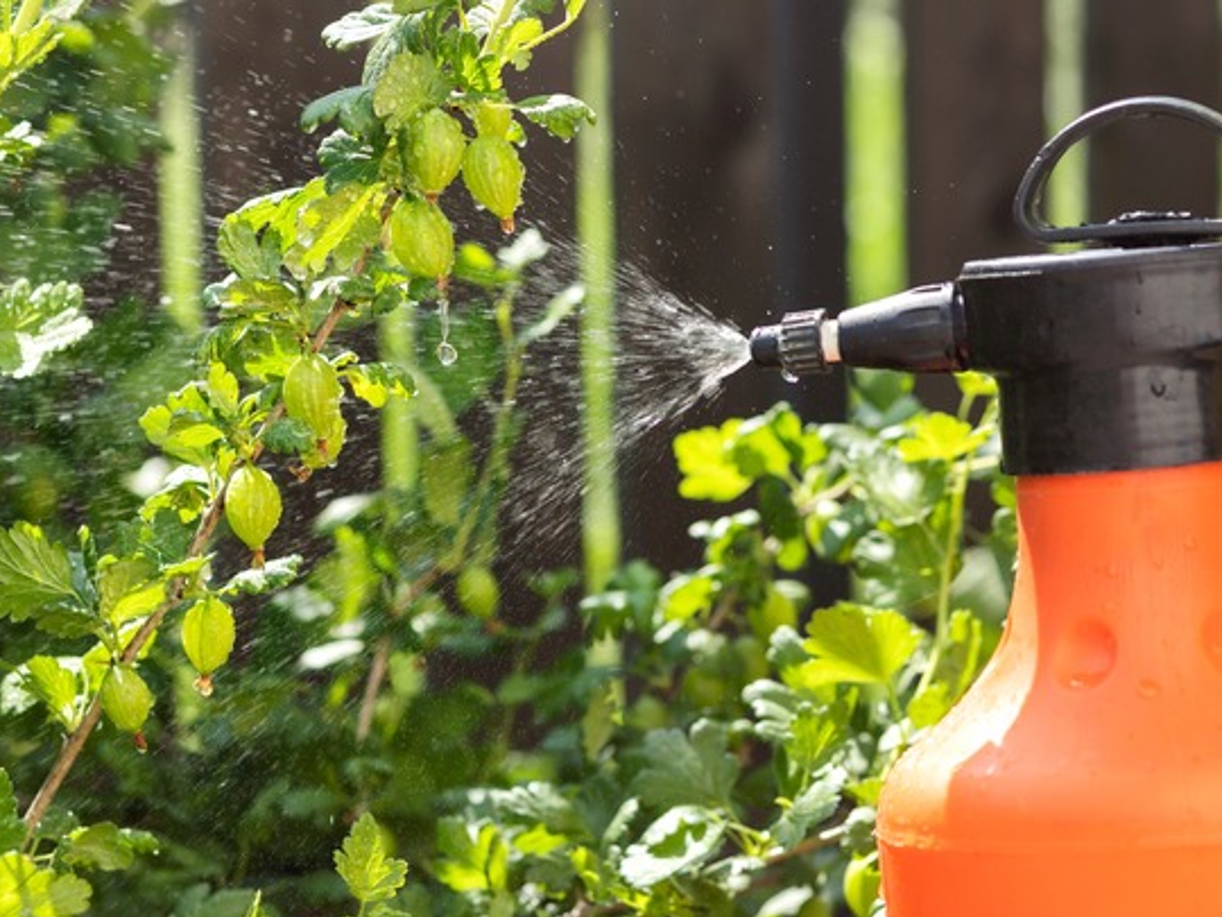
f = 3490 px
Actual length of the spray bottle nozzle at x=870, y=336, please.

0.060 m

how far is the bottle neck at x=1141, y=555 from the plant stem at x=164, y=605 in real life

0.266 m

